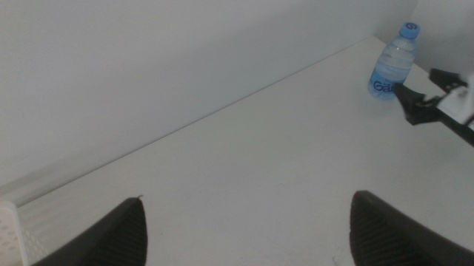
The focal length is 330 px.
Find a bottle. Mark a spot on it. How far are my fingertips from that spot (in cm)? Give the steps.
Where the fingertips would meet: at (247, 220), depth ≈ 11.9 cm
Bottle: at (392, 62), depth ≈ 64.0 cm
Ahead = object depth - fingertip depth = 64.0 - 11.9 = 52.1 cm
Right of the fingertips ≈ 29.1 cm
Down from the fingertips ≈ -16.6 cm
Total distance = √(ahead² + right² + down²) = √(52.1² + 29.1² + (-16.6)²) = 61.9 cm
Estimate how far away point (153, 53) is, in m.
0.534
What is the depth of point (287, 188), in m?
0.609
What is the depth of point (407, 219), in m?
0.095
